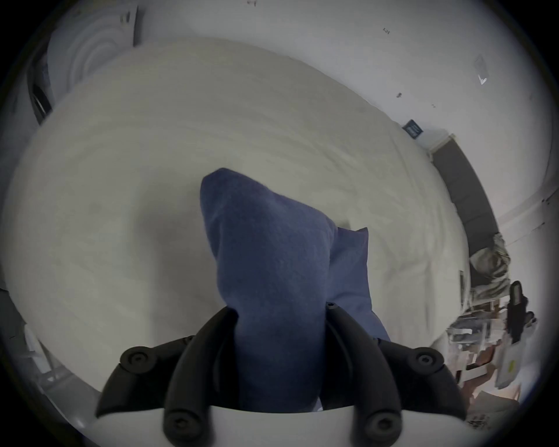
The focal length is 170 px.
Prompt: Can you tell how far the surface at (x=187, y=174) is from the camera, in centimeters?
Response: 15.9 cm

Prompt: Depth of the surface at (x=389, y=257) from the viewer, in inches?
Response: 10.0 in

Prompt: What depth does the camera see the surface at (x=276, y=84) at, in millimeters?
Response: 288 mm

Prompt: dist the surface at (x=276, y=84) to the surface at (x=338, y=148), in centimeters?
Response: 20.8 cm

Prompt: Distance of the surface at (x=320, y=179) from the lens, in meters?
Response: 0.235 m

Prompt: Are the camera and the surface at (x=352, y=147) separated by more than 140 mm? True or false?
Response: True

